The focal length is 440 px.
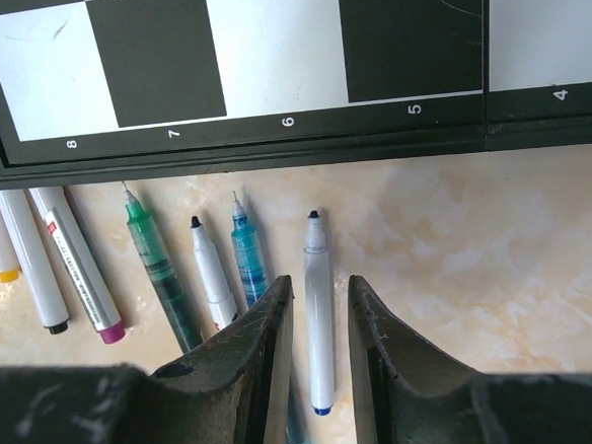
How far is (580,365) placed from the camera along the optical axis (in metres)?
0.153

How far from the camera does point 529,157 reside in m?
0.133

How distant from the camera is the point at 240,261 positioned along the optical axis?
6.37 inches

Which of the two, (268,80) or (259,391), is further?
(268,80)

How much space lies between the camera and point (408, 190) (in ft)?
0.477

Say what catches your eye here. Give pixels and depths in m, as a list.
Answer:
- white pen [316, 314]: 0.162 m

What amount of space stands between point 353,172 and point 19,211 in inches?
5.08

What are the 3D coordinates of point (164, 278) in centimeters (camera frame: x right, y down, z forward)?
(-4.9, 2.1, 17.1)

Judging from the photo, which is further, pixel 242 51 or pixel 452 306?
pixel 452 306

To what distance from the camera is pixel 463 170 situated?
139 millimetres

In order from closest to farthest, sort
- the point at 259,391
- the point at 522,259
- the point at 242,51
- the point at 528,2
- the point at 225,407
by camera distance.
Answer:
the point at 225,407, the point at 259,391, the point at 528,2, the point at 242,51, the point at 522,259

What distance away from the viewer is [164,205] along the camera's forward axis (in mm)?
168

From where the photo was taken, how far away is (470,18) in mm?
107

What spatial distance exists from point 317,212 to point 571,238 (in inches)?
3.39

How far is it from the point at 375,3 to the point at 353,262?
8.5cm

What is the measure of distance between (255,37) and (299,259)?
0.256 feet

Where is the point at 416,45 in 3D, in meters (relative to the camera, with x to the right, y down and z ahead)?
(0.031, -0.046, 0.112)

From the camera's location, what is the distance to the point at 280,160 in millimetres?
130
